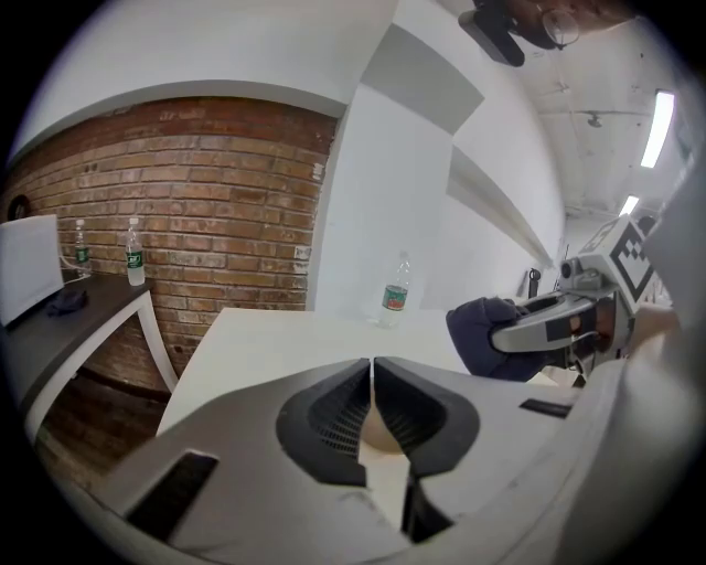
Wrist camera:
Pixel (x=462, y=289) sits 106.2 centimeters from the camera.
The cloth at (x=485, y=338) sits 12.3 centimeters from the camera.
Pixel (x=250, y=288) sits 54.4 centimeters from the camera.
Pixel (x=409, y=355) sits 36.5 centimeters from the camera.
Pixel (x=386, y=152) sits 41.2 centimeters from the camera.
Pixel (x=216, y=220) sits 43.0 centimeters from the camera.
